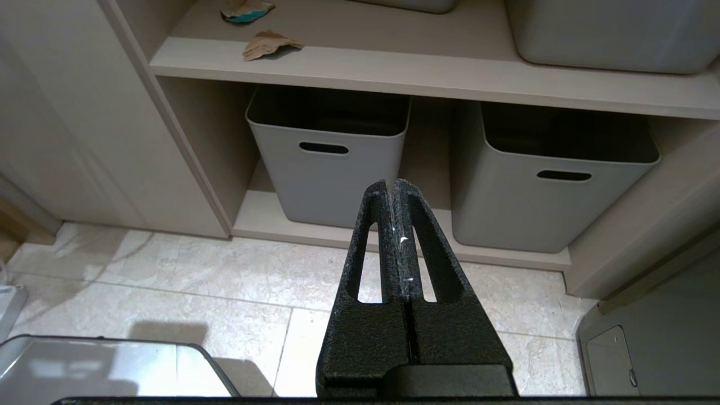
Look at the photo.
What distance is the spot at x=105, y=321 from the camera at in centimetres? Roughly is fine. 70 centimetres
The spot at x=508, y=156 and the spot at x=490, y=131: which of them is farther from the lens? the spot at x=490, y=131
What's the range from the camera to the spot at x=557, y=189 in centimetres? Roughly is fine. 56 centimetres
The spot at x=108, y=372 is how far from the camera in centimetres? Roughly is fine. 42 centimetres
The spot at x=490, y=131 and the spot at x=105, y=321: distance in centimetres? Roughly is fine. 94 centimetres
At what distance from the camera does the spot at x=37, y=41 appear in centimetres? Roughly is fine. 43 centimetres
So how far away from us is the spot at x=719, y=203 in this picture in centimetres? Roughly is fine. 45 centimetres
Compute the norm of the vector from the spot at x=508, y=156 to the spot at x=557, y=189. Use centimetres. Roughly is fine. 12 centimetres
